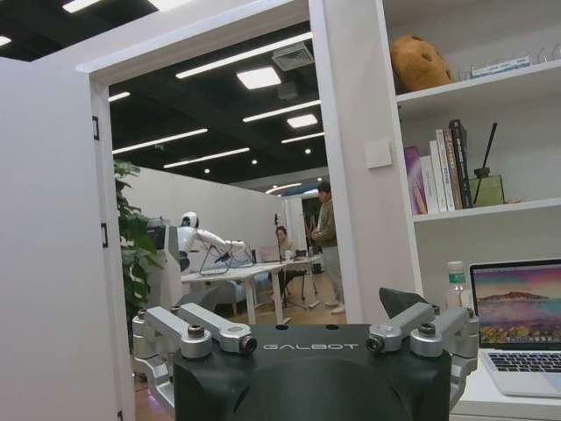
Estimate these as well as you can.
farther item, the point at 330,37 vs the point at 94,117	The point at 94,117.
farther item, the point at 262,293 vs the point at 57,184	The point at 262,293.
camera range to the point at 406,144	119 cm.
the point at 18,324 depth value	129 cm.
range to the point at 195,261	438 cm.
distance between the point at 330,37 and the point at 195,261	356 cm.
